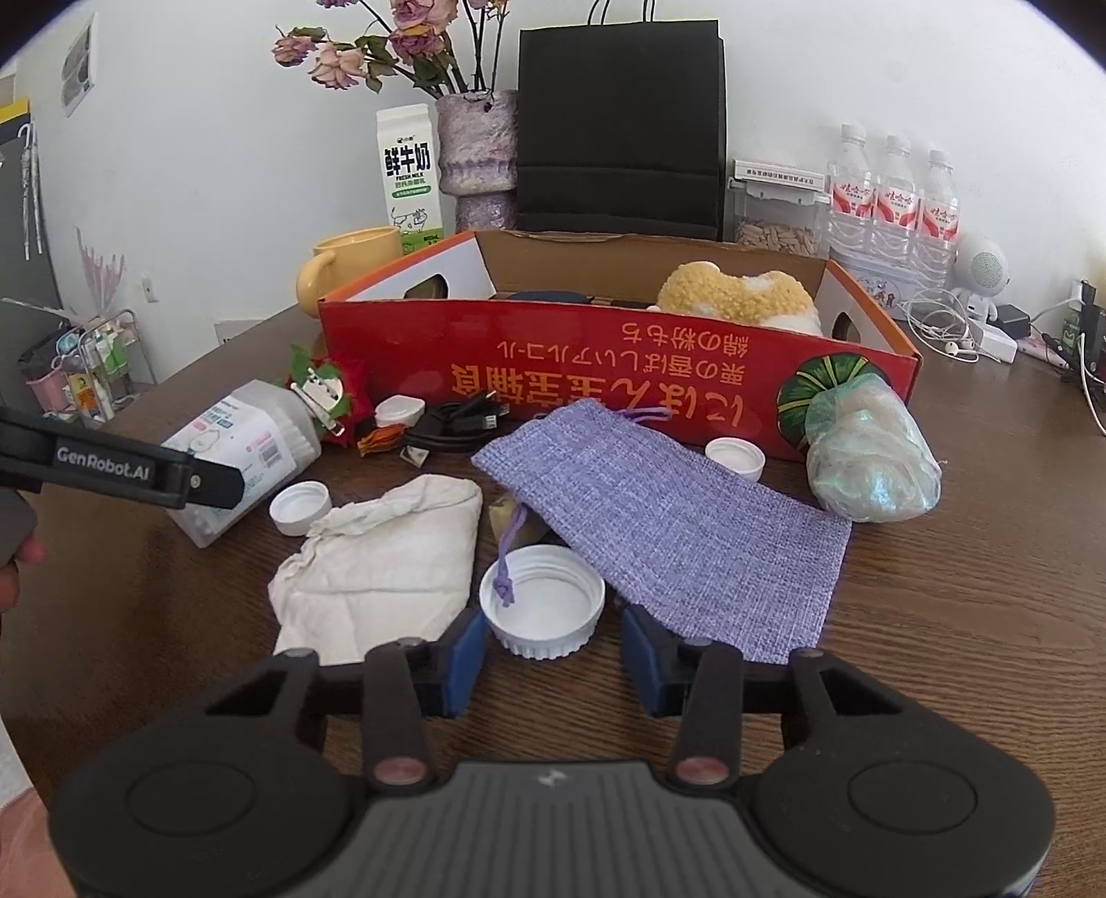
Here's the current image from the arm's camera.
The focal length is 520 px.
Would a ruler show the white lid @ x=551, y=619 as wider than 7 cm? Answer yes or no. No
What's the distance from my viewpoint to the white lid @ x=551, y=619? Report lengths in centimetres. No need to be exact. ~16 cm
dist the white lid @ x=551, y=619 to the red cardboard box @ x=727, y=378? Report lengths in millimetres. ~141 mm
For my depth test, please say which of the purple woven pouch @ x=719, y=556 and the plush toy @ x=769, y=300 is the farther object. The plush toy
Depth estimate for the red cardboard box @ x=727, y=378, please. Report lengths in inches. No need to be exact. ~9 in
